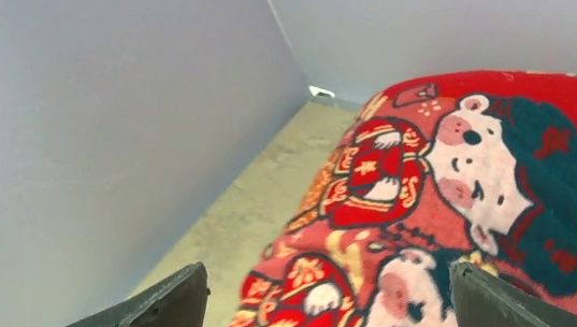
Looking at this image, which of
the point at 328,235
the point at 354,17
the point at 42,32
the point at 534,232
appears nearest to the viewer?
the point at 534,232

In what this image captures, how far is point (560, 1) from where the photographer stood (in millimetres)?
426

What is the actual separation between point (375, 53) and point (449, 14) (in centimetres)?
14.9

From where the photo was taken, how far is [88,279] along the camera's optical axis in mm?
661

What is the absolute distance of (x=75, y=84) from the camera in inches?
23.37

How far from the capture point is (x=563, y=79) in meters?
0.377

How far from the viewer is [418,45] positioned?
23.29 inches

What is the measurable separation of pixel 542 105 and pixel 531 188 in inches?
3.33

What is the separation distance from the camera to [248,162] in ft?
2.526

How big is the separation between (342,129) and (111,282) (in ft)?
1.335

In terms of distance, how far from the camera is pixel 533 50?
0.481m

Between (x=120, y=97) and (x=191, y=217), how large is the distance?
0.672ft

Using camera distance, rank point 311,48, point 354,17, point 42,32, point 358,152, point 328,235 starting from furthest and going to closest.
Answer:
point 311,48 > point 354,17 > point 42,32 > point 358,152 > point 328,235

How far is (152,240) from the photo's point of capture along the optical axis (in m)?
0.711

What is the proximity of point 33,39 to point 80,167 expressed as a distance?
6.23 inches

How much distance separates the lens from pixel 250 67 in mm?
759

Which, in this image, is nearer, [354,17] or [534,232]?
[534,232]

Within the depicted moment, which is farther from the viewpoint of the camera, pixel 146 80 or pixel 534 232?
pixel 146 80

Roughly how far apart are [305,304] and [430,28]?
1.301 feet

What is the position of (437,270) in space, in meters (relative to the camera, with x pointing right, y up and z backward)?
(0.093, -0.067, -0.280)

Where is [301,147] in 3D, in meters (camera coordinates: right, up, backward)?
(0.022, 0.024, -0.742)

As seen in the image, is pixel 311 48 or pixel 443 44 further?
pixel 311 48

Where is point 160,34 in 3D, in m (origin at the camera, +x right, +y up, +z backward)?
(-0.168, 0.170, -0.650)
